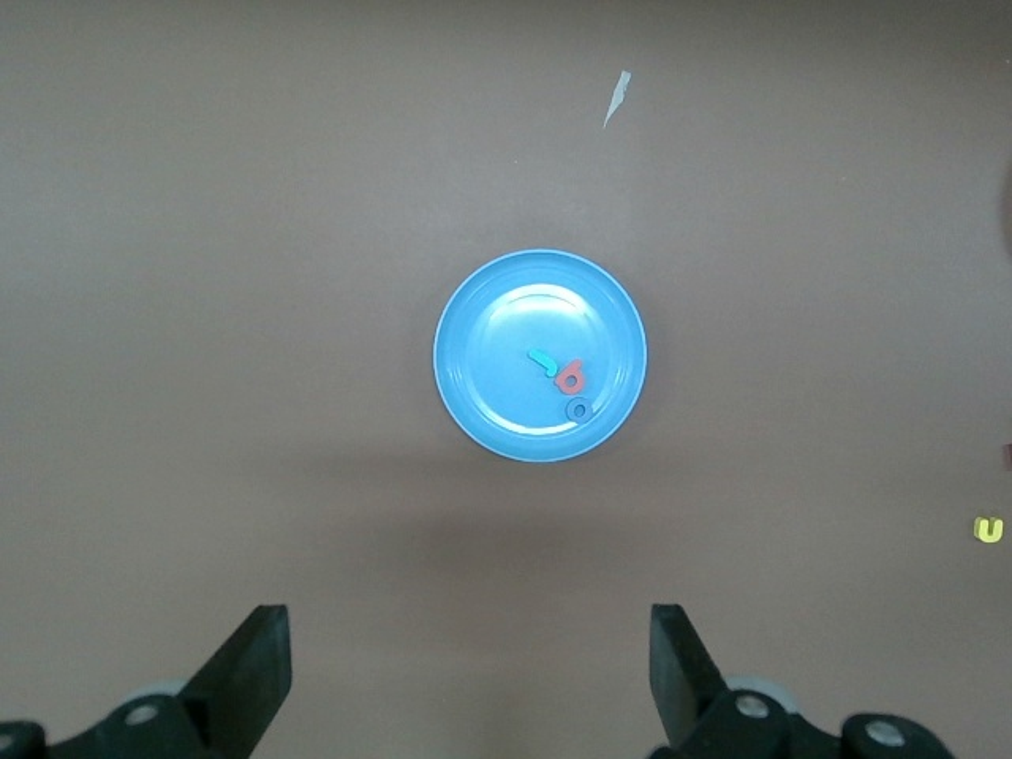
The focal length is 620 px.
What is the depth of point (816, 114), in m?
0.571
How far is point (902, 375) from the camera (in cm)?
59.5
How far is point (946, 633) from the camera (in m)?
0.620
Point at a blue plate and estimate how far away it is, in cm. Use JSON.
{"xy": [490, 340], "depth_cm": 58.2}
